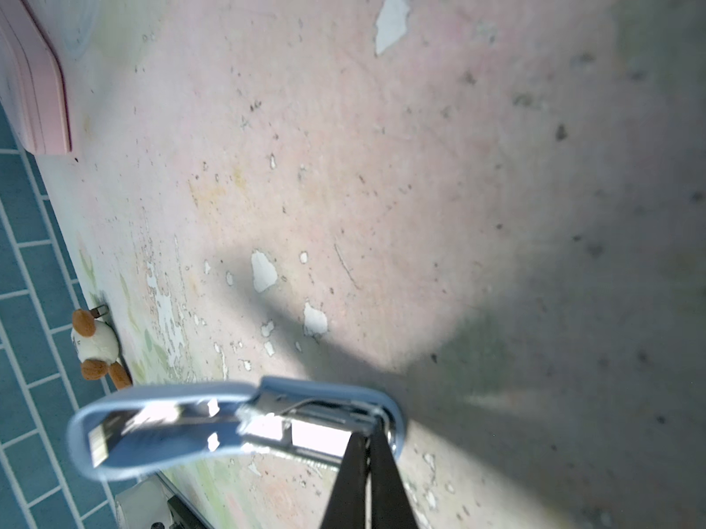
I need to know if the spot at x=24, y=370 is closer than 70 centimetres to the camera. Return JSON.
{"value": true}
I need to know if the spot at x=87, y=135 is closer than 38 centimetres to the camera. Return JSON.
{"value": true}
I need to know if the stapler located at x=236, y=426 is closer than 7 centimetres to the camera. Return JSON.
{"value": false}
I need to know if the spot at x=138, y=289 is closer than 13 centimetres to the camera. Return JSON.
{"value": false}
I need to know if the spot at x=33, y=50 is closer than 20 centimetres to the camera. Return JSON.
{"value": false}
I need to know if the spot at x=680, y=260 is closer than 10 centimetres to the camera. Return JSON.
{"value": true}
